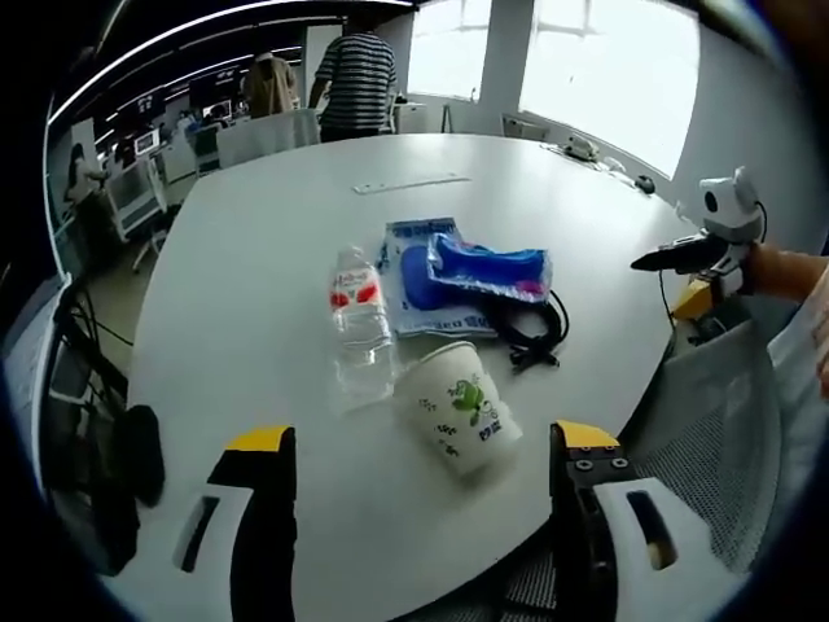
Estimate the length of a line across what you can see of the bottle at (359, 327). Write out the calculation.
Physical span ≈ 4.6 cm
Endpoints: (334, 329), (389, 325)
Span in the image = √((389 - 334)² + (329 - 325)²) = 55 px
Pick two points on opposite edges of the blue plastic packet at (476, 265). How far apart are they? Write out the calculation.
Physical span ≈ 13.8 cm
Endpoints: (427, 258), (551, 278)
Span in the image = √((551 - 427)² + (278 - 258)²) = 126 px
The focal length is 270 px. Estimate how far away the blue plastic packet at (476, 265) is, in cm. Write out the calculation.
Distance = focal length × physical span / span in the image = 270 × 13.8 / 126 = 29.6 cm
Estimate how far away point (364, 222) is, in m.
0.428
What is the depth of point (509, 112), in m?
2.336
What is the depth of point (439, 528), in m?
0.149
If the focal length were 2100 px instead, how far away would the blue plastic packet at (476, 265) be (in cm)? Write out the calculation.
Distance = focal length × physical span / span in the image = 2100 × 13.8 / 126 = 230.0 cm
